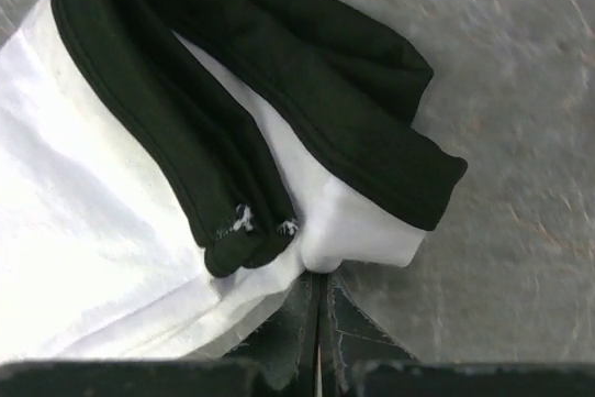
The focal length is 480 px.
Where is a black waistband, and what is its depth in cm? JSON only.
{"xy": [325, 62], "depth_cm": 12.3}
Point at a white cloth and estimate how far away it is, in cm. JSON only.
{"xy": [31, 253], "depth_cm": 13.2}
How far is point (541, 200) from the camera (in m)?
0.146
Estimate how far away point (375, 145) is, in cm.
11.8
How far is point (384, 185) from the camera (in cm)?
11.9
